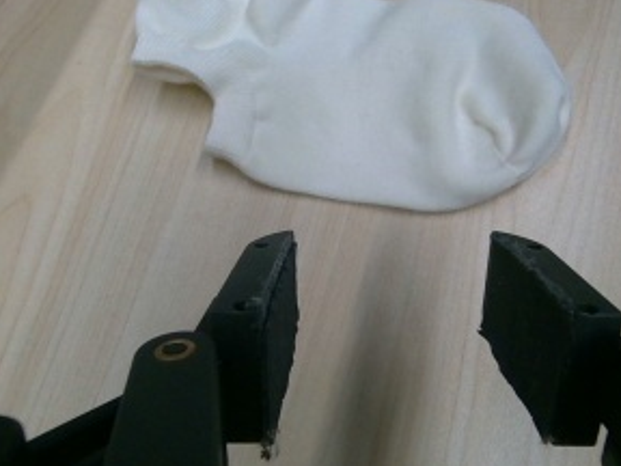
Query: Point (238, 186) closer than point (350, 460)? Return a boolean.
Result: false
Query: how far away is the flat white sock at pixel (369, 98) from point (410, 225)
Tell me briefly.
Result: Going straight from point (410, 225) to the flat white sock at pixel (369, 98) covers 4.9 cm.
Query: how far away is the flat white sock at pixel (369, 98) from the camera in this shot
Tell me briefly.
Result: Along the camera's viewing axis, the flat white sock at pixel (369, 98) is 16.8 cm out.
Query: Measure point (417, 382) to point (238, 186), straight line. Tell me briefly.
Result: The 3D distance between point (417, 382) and point (238, 186) comes to 8.6 cm.
